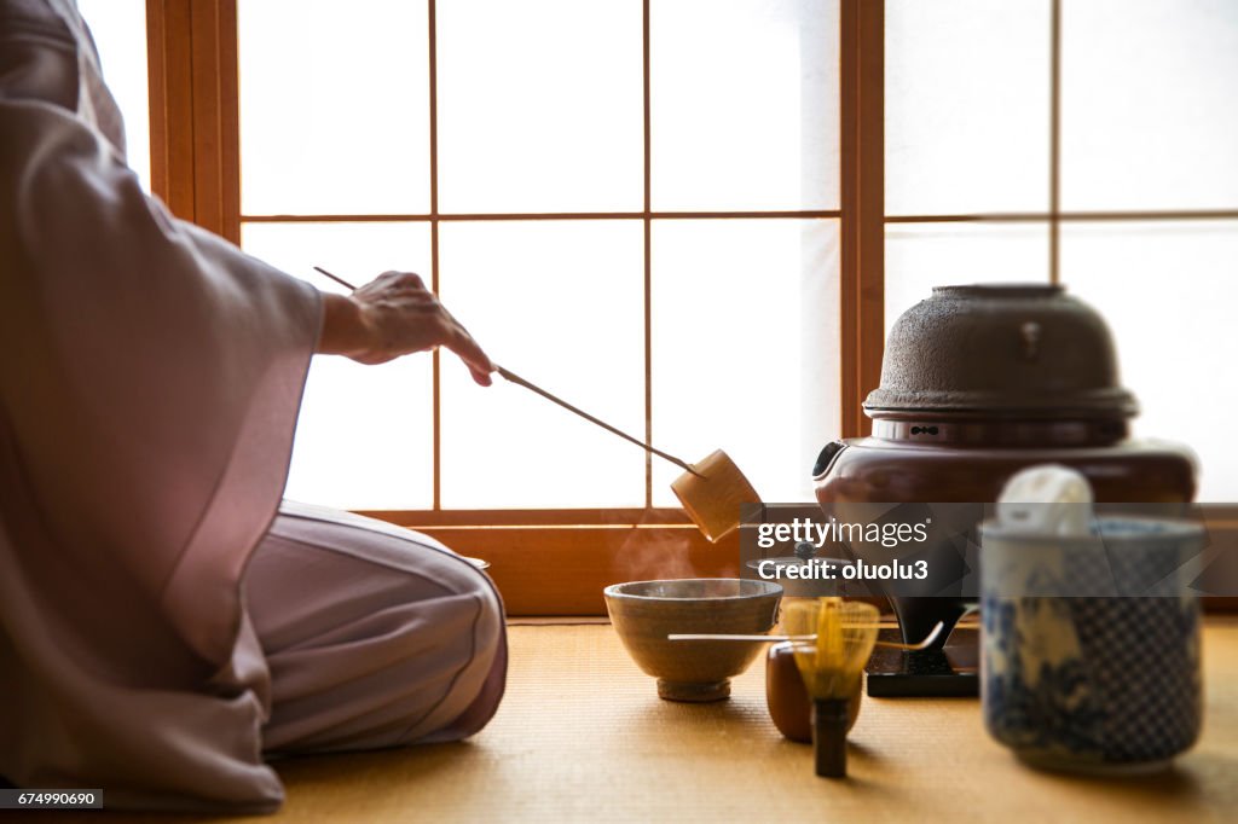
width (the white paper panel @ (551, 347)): 0.2 m
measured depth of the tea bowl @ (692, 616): 1.6 m
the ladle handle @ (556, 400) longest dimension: 0.4 m
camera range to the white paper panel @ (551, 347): 2.1 m
